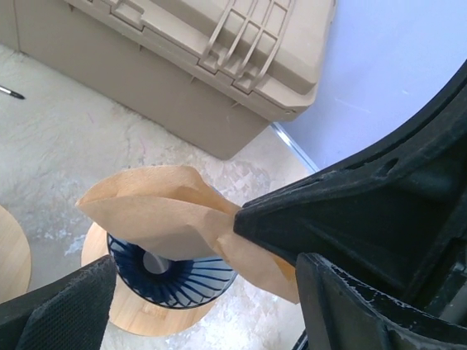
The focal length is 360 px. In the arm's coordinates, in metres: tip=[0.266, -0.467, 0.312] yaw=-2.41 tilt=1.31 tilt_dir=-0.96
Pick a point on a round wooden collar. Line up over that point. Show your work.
Round wooden collar: at (139, 317)
Spot straight below the gripper: (154, 298)
Offset right in the image ≈ 0.001 m
Offset up in the image ≈ -0.006 m
Image right, in the arm's axes = (cos(yaw), sin(yaw)) = (cos(-2.41), sin(-2.41)) = (-0.744, -0.668)
Image up, in the arm's axes = (-sin(yaw), cos(yaw)) = (0.668, -0.744)
Move = offset right × image right + offset up × image up = 0.001 × (-0.744, -0.668) + (-0.006) × (0.668, -0.744) = (-0.005, 0.004) m
Target = tip + move = (0.266, -0.467) + (-0.005, 0.004) = (0.261, -0.463) m
Length of the move = √((-0.005)² + 0.004²) = 0.006 m
Already lined up (within 0.02 m)? 0.006 < 0.02, so yes
